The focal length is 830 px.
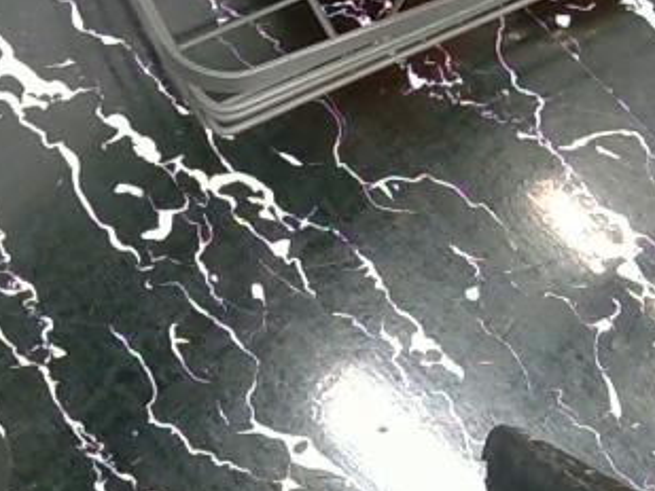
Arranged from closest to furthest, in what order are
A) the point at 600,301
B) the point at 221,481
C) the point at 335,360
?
1. the point at 221,481
2. the point at 335,360
3. the point at 600,301

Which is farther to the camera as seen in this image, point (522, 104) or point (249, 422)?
point (522, 104)

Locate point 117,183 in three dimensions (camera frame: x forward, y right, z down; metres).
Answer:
(0.342, -0.087, -0.026)

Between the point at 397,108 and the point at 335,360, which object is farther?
the point at 397,108

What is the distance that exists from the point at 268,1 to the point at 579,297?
0.612ft

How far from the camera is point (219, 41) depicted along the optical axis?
36.7 centimetres

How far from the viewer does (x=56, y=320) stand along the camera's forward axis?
323 millimetres

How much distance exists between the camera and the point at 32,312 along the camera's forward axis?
1.057 feet

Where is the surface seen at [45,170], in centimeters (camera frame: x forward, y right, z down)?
(33.9, -11.7, -3.1)

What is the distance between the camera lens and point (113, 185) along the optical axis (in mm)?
342

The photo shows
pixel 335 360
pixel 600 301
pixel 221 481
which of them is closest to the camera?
pixel 221 481

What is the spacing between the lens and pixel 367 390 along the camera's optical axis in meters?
0.334

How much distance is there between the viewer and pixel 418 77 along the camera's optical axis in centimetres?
37.6

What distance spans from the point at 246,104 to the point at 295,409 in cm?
12.4

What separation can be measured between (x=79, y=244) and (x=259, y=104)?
9.3 cm

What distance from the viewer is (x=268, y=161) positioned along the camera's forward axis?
355 millimetres

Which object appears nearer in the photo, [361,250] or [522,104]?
[361,250]

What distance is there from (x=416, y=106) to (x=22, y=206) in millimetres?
173

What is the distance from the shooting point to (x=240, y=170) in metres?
0.352

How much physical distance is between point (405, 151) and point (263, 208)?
6.7cm

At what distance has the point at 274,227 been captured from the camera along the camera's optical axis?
0.347 m

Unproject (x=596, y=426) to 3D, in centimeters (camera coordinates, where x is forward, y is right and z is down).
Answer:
(34.5, 11.1, 7.5)

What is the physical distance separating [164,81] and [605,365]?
22.2cm
